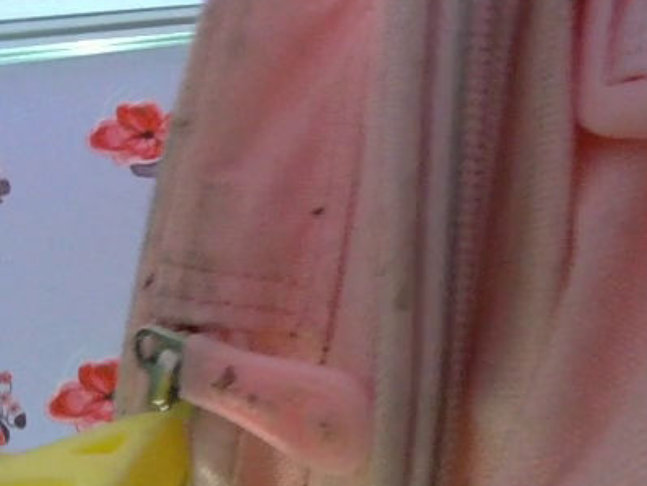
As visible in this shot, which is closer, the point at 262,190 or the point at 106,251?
the point at 262,190

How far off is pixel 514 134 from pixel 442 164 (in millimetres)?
10

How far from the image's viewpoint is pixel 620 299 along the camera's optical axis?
0.071 meters

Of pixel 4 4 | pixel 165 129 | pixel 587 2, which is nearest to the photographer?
pixel 587 2

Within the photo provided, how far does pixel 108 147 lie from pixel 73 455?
0.651 metres

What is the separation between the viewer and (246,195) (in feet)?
0.330

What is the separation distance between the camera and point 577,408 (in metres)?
0.072

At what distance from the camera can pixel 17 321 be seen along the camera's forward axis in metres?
0.655

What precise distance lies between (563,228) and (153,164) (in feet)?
2.176

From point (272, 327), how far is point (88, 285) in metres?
0.621

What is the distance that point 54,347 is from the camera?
661mm

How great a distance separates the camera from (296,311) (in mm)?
98

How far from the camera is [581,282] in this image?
0.073 meters

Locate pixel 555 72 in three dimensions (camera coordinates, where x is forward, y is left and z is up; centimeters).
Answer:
(7.3, -2.8, 2.1)

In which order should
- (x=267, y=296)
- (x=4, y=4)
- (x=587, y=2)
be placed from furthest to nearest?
(x=4, y=4)
(x=267, y=296)
(x=587, y=2)

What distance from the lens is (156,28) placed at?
2.265ft

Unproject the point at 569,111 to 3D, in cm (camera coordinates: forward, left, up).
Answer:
(7.3, -2.9, 1.6)

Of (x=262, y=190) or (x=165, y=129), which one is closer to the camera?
(x=262, y=190)

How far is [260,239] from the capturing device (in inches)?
3.93

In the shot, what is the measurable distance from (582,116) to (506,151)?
0.011 m

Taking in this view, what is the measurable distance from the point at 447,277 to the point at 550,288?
0.50 inches

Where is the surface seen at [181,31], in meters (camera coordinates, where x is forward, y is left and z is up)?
(0.698, 0.159, 0.237)

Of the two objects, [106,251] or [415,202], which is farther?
[106,251]
